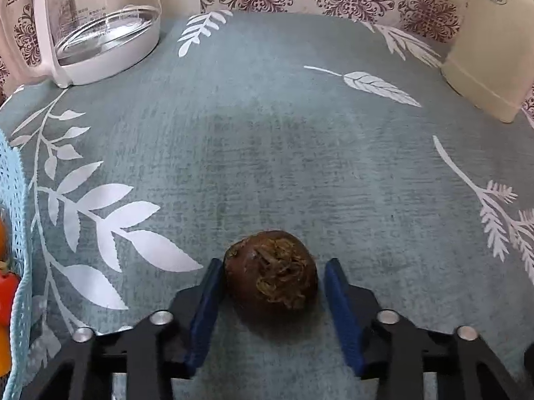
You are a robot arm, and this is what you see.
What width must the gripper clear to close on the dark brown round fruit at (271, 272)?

~3.9 cm.

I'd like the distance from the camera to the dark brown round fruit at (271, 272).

~10.7 cm.

